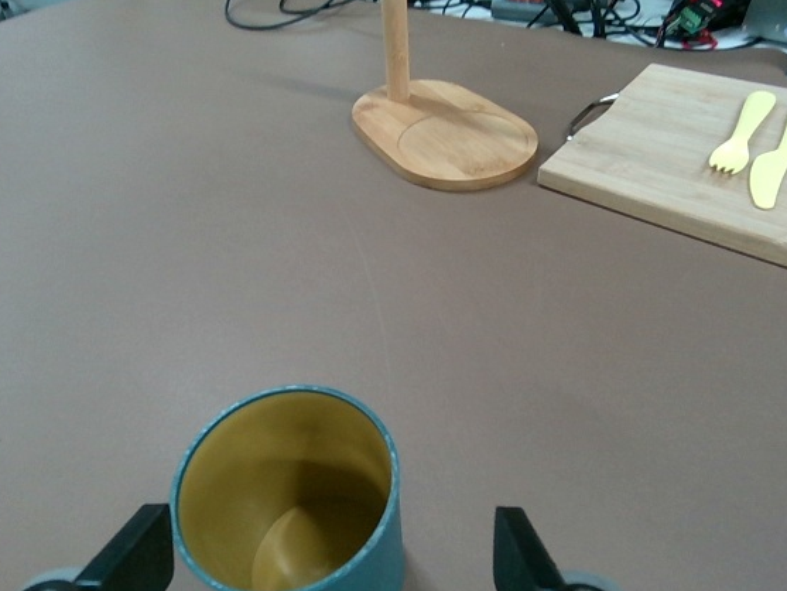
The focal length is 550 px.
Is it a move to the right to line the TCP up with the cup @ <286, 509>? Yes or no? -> No
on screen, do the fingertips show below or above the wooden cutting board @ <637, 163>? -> Below
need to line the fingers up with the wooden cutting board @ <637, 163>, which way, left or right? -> Right
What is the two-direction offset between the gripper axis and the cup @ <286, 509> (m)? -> 0.032m left, then 0.040m down
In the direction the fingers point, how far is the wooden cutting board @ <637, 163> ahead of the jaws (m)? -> ~0.298m
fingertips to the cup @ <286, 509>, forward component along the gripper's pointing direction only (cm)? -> ~11.5cm
